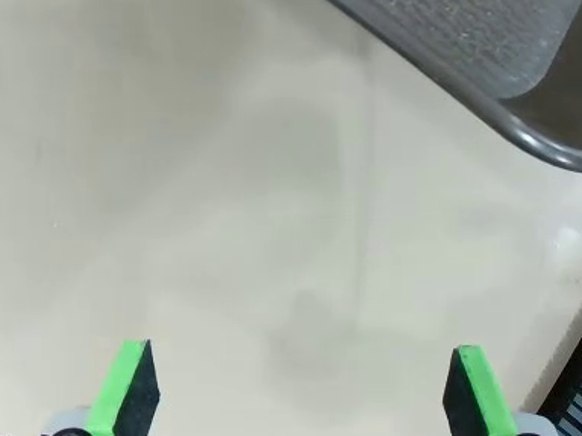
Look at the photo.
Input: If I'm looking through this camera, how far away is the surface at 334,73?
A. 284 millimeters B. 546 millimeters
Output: A. 284 millimeters
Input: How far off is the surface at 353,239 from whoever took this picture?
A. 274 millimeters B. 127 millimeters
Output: A. 274 millimeters
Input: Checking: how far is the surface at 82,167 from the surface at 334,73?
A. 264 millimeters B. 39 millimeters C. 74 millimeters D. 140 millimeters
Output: D. 140 millimeters
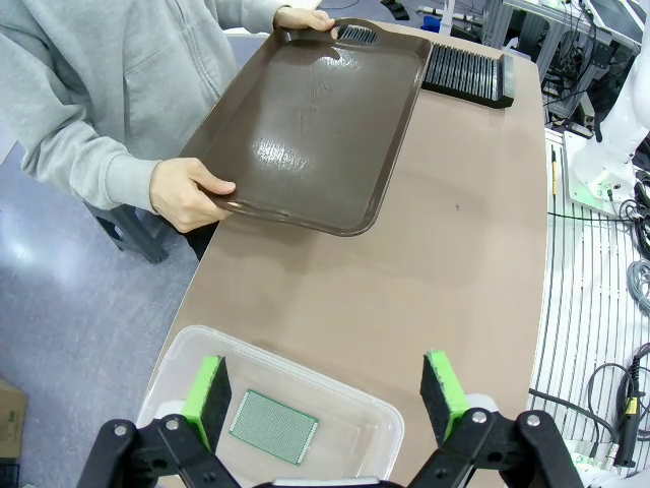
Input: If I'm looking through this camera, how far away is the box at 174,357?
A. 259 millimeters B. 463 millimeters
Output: B. 463 millimeters
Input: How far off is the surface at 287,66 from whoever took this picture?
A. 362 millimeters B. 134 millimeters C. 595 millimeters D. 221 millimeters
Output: C. 595 millimeters
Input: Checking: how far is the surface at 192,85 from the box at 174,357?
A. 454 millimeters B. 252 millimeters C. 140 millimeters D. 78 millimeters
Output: A. 454 millimeters
